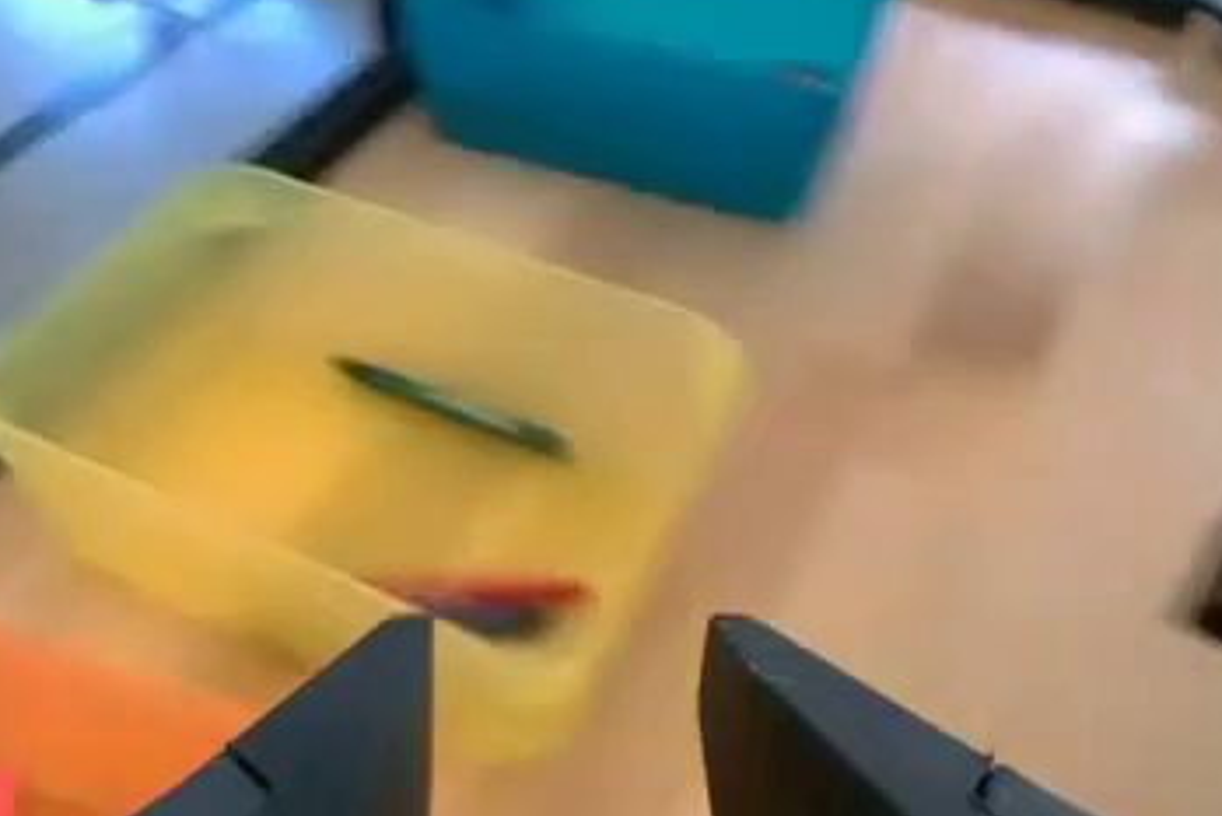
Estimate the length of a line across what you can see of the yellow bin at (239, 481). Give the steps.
Actual span ≈ 13.7 cm
Edges: (233, 626), (432, 228)
Apparent span = sqrt((432 - 233)^2 + (626 - 228)^2) = 445 px
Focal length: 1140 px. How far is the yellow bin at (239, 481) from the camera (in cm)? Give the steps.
Depth = focal length * actual span / apparent span = 1140 * 13.7 / 445 = 35.1 cm
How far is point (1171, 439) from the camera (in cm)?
38.8
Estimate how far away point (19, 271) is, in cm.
180.1
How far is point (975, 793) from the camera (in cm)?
6.9
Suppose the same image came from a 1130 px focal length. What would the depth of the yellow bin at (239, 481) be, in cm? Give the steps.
Depth = focal length * actual span / apparent span = 1130 * 13.7 / 445 = 34.8 cm
